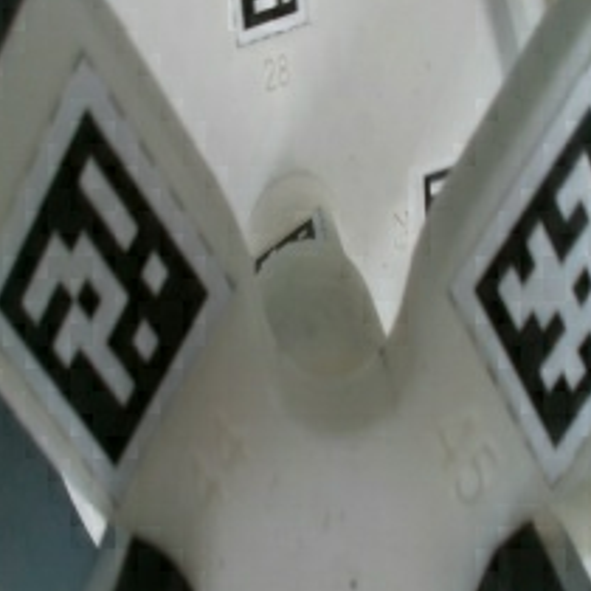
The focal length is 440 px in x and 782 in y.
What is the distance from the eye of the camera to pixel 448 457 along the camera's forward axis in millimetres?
67

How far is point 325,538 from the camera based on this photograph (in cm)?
6.9

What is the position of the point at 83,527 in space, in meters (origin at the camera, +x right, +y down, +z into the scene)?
(-0.093, 0.057, 0.196)

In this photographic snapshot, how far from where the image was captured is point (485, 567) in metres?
0.072

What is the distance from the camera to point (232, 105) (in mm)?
164

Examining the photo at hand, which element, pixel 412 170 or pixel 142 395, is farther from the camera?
pixel 412 170

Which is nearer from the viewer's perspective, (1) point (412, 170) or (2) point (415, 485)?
(2) point (415, 485)

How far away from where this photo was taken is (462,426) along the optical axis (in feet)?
0.216

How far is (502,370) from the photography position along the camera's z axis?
2.49 inches

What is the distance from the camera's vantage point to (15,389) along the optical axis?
0.060m

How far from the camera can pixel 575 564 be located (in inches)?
2.77

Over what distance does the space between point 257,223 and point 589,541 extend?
0.149 m

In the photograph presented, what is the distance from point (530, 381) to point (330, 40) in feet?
0.381

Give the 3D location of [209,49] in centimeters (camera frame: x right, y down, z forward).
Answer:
(-3.1, -5.0, 16.0)

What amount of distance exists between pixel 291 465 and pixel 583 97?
48 millimetres

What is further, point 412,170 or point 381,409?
point 412,170

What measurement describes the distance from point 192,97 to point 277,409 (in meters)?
0.115

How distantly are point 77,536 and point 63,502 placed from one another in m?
0.011

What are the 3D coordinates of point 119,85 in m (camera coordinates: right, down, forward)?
(-0.021, -0.014, 0.054)

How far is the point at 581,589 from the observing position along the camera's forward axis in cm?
6.8

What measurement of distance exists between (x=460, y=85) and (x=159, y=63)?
0.358 ft
